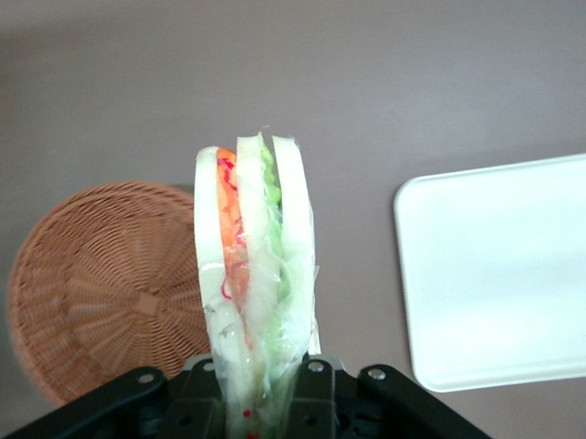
For the spot at pixel 352,123 and the spot at pixel 274,316, which is farther from the camera?
=> The spot at pixel 352,123.
i need the depth for the spot at pixel 306,60
I need it in cm.
=> 41.7 centimetres.
How far away does the spot at pixel 383,276 sit from the point where this was shot (cm)?
=> 43.5 centimetres.
the spot at pixel 293,422 or the spot at pixel 494,37 nearer to camera
=> The spot at pixel 293,422.
How far away does the spot at pixel 417,213 sit from the point where this was shot (cm)?
=> 42.4 centimetres.
How distant is the spot at pixel 383,276 from the spot at pixel 306,60 (cm)?
=> 27.4 centimetres.
